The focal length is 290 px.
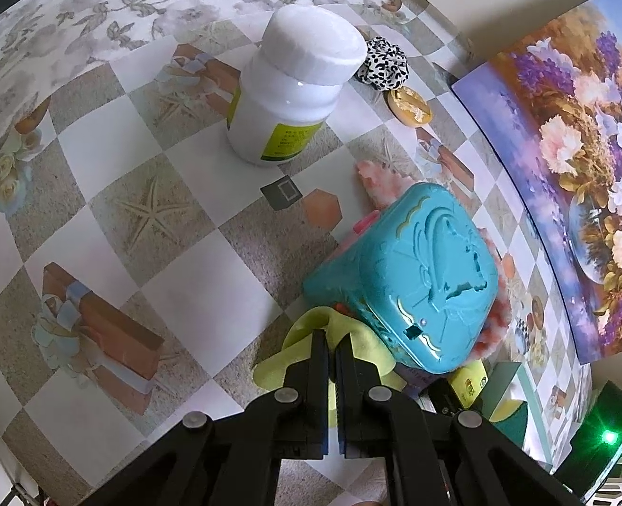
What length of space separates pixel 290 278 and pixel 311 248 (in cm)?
2.5

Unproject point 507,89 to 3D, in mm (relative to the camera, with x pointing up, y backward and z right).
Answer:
(222, -276, 257)

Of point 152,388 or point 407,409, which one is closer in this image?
point 407,409

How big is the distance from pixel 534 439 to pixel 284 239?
0.436 meters

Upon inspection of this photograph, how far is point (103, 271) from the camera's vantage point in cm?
14.0

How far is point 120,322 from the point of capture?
138mm

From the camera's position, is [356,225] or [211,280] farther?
[356,225]

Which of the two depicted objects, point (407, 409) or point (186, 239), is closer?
point (407, 409)

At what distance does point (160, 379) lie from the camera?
14.1cm

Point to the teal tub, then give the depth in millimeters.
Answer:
[415,269], 117 millimeters

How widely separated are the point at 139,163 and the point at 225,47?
5.31 inches

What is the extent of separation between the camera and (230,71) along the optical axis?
20.0cm

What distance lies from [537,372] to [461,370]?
0.725 ft

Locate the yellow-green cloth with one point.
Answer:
(280, 362)

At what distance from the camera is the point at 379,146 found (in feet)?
0.793

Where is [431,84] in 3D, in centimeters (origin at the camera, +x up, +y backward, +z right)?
(22.1, -30.8, 15.3)

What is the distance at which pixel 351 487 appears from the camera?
0.545 feet

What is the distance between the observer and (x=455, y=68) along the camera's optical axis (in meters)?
0.337

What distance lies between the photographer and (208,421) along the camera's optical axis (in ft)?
0.210
